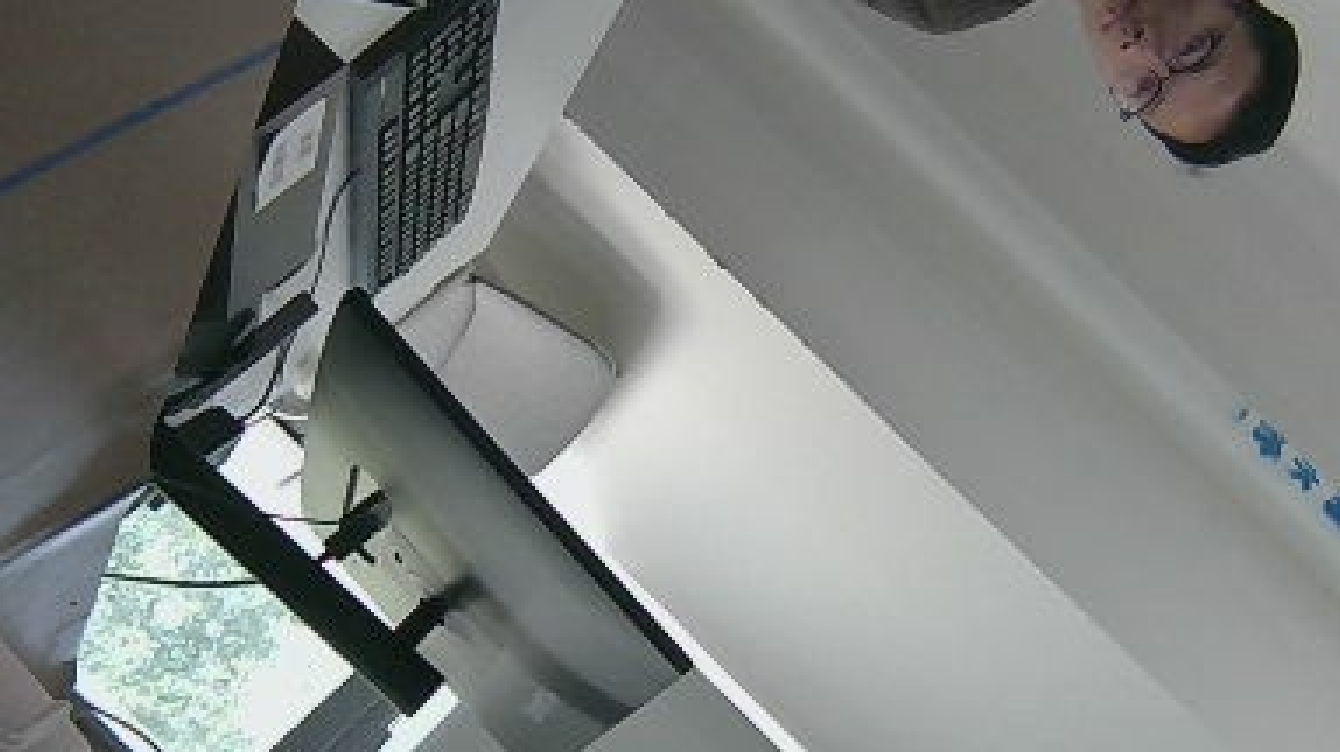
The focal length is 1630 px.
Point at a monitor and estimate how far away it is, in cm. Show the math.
Location: (467, 557)
Endpoints: (316, 394), (611, 721)
Size in the image = √((611 - 316)² + (721 - 394)²) = 440 px
Real size ≈ 30.7 cm
Distance = focal length · real size / size in the image = 1630 · 30.7 / 440 = 113.7 cm
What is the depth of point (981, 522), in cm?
237.0
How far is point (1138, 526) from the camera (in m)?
2.442
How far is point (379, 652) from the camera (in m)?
1.198
